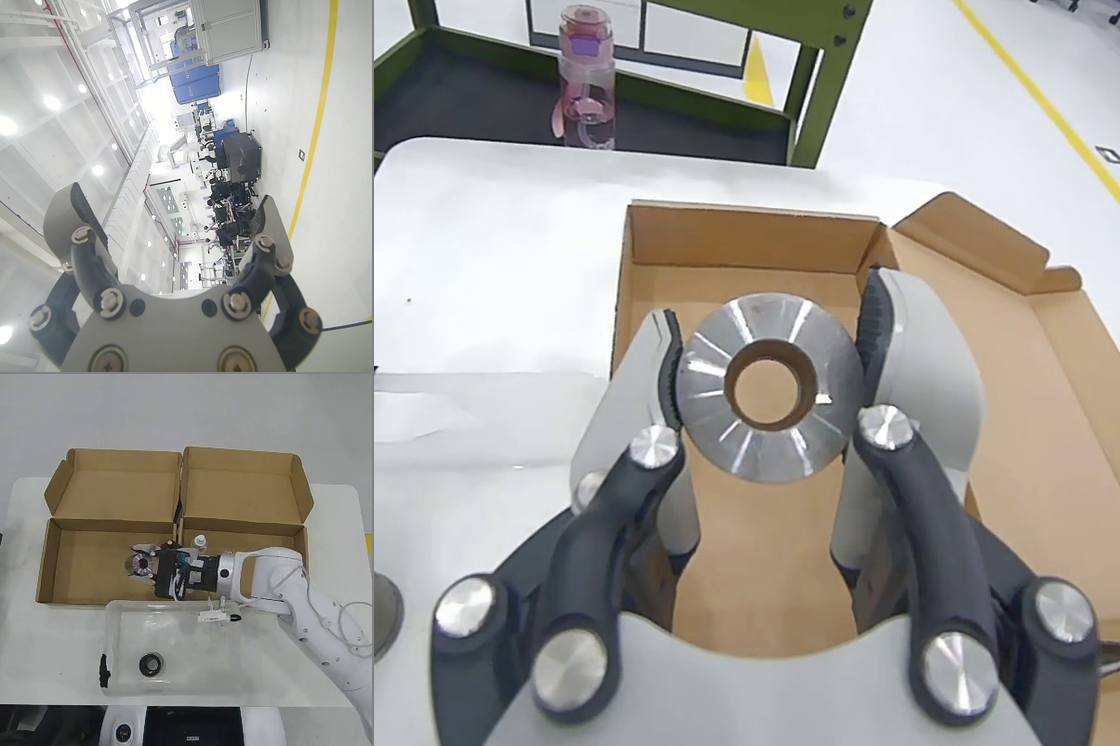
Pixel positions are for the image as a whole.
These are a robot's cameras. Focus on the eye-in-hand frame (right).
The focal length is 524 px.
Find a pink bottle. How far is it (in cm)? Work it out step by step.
Location: (585, 76)
Edges: (560, 76), (615, 76)
Apparent size = 615 - 560 = 55 px
Physical size ≈ 7.3 cm
Depth = focal length × physical size / apparent size = 524 × 7.3 / 55 = 69.5 cm
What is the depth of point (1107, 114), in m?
2.459
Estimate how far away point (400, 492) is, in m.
0.312
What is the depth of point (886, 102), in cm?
200.6
